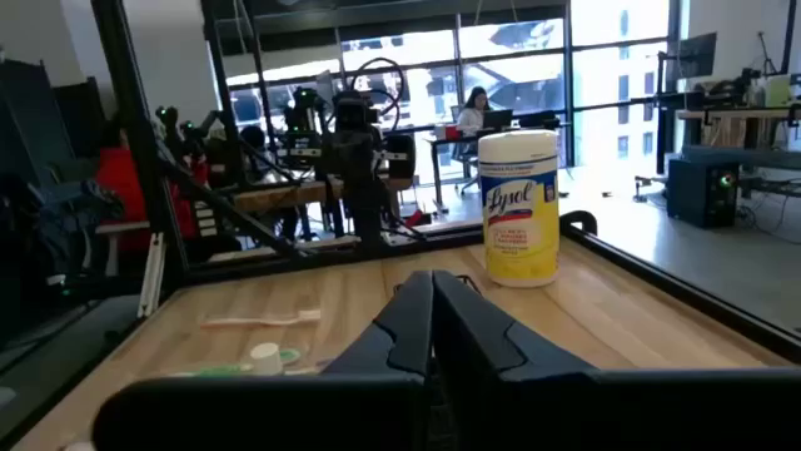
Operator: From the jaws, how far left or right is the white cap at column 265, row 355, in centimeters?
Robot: I'd say 15.6 centimeters to the left.
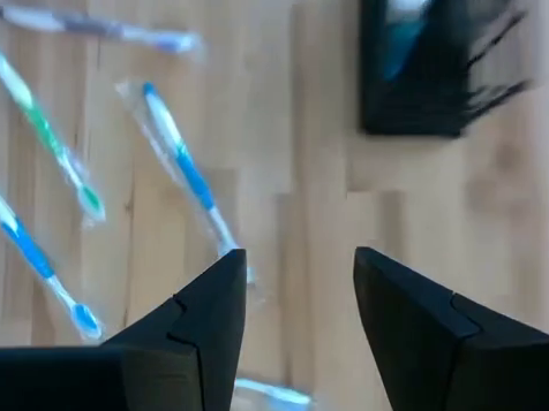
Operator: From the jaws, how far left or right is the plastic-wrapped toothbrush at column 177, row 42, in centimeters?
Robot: I'd say 8.8 centimeters to the left.
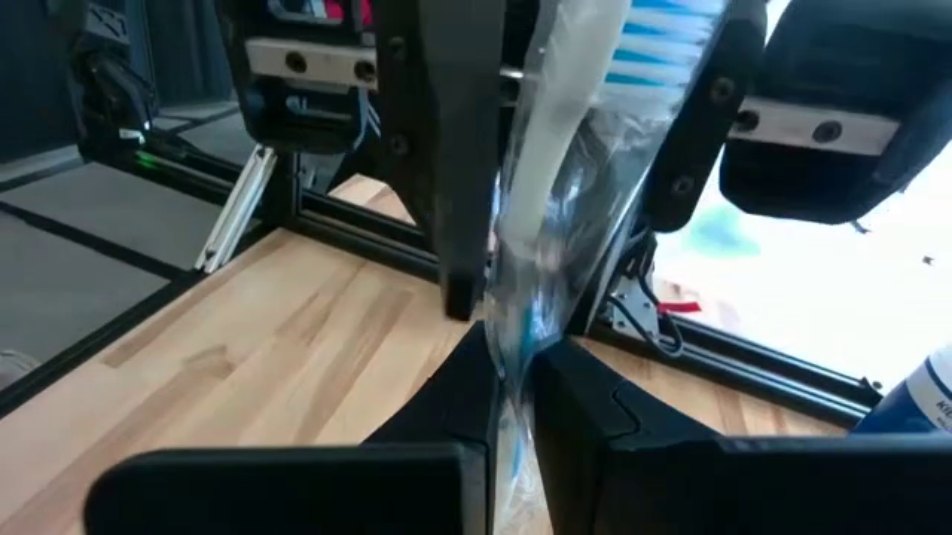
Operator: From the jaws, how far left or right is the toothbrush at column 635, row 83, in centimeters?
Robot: I'd say 1.9 centimeters to the right.
